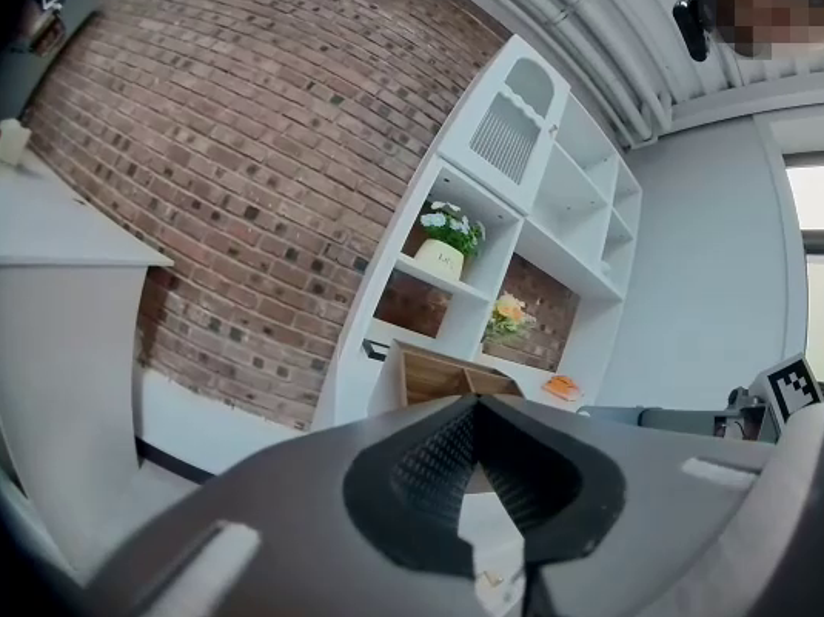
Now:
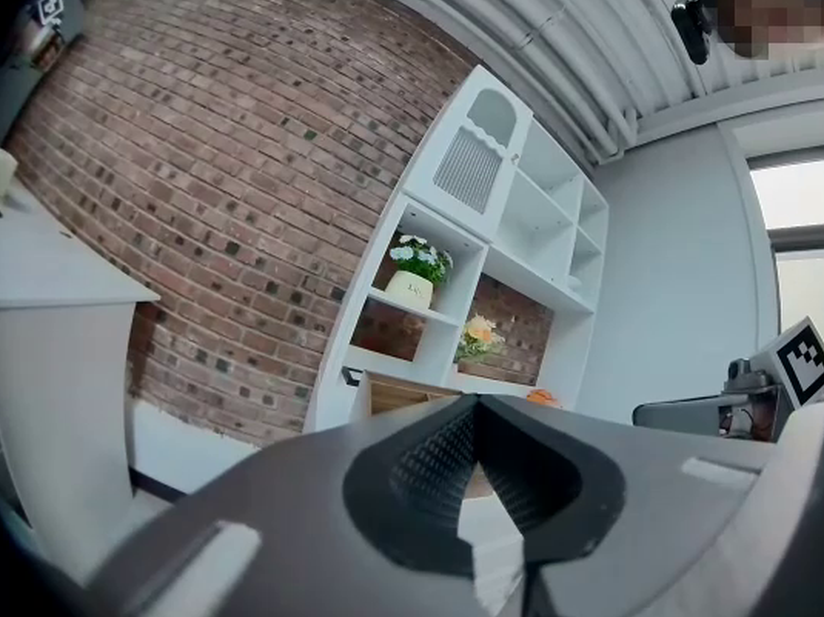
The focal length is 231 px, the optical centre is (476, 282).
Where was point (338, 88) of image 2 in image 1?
[366, 54]
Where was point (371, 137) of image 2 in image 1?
[400, 104]
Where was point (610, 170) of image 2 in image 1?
[643, 154]
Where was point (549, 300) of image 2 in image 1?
[577, 285]
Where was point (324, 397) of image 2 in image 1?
[343, 371]
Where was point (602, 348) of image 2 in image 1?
[627, 338]
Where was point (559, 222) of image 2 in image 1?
[593, 202]
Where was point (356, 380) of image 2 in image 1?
[379, 354]
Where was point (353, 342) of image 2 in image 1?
[376, 314]
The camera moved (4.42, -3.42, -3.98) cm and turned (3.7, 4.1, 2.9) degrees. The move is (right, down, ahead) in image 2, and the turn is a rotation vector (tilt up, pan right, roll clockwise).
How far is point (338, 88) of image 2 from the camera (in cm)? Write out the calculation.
Same point in image 1: (366, 54)
Lens distortion: too large to triangulate
Depth ≈ 69.0 cm
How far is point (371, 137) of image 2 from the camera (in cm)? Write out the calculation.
Same point in image 1: (400, 104)
Lens distortion: too large to triangulate
Depth ≈ 78.8 cm
